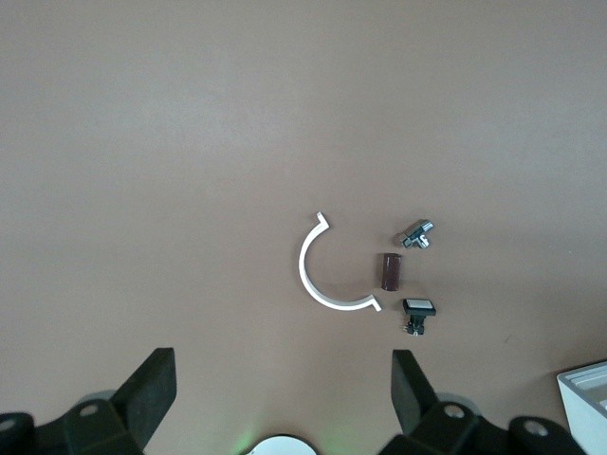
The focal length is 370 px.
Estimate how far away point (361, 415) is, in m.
0.705
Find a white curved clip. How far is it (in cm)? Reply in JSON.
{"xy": [310, 287], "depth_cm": 64.2}
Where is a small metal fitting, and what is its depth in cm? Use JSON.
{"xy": [417, 233], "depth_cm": 61.9}
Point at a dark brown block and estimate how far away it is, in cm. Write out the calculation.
Location: (391, 271)
Endpoints: (390, 291), (392, 253)
Apparent span = √((392 − 390)² + (291 − 253)²) = 38 px
Physical span ≈ 6.6 cm
Distance = focal length × physical span ÷ apparent span = 370 × 6.6 ÷ 38 = 64.3 cm
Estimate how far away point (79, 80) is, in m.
0.614
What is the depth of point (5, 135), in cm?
63.6
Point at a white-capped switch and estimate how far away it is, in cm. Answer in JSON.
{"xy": [417, 311], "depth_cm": 62.9}
